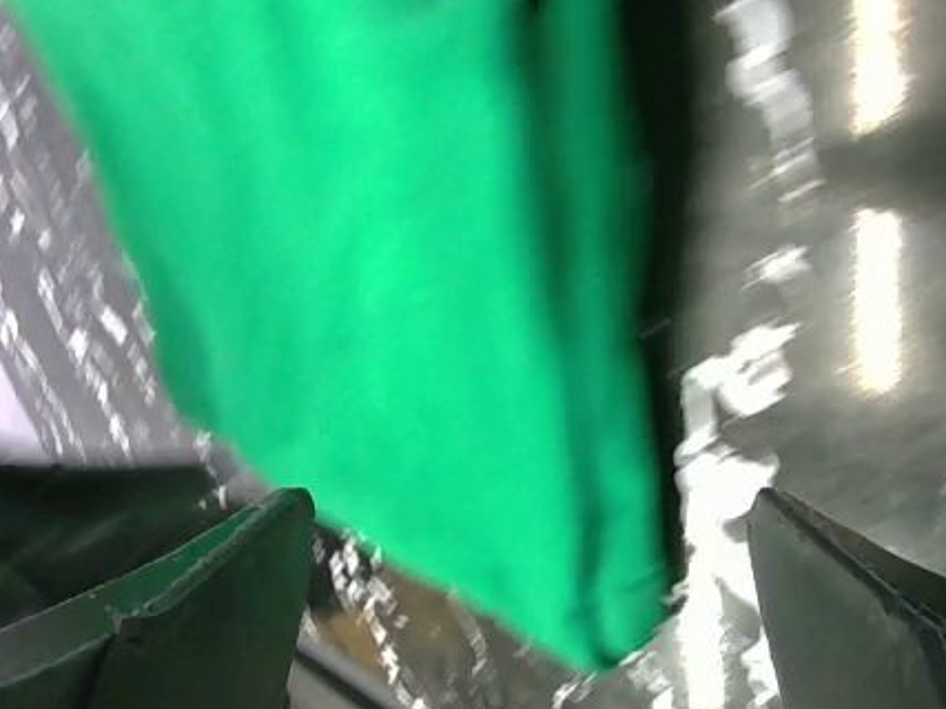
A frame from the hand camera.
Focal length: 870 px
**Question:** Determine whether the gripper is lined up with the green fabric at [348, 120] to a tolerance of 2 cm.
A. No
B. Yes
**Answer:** A. No

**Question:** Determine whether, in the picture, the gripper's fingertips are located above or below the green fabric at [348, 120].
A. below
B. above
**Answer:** A. below

